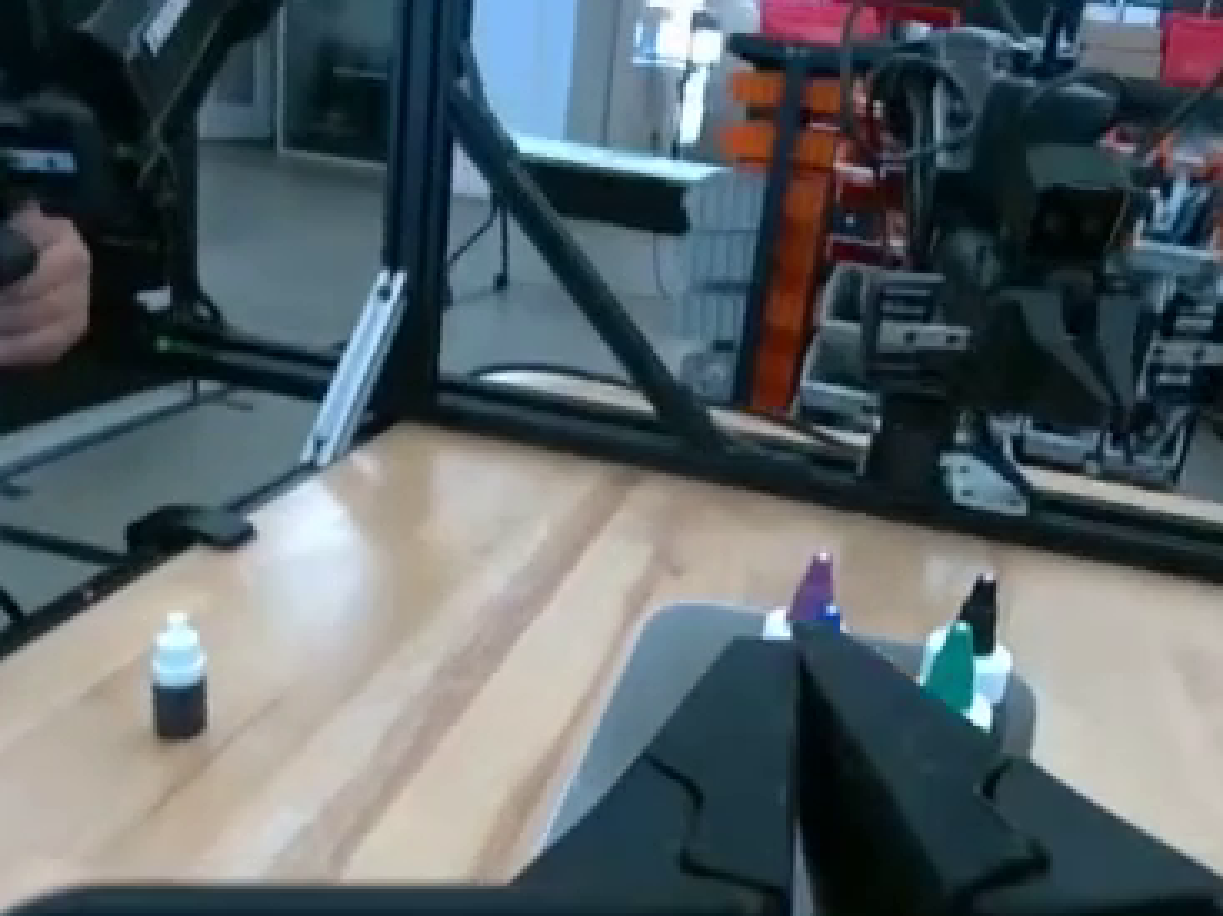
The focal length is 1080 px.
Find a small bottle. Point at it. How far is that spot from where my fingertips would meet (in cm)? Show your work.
Where the fingertips would meet: pixel (791, 662), depth ~ 10.9 cm
Small bottle: pixel (181, 654), depth ~ 39.8 cm
Forward = object depth - fingertip depth = 39.8 - 10.9 = 28.9 cm
Right of the fingertips ~ -19.8 cm
Down from the fingertips ~ 4.7 cm
Total distance = sqrt(forward**2 + right**2 + down**2) = sqrt(28.9**2 + (-19.8)**2 + 4.7**2) = 35.3 cm
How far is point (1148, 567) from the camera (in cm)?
70.6
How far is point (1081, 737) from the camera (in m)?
0.499
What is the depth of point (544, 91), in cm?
451.6
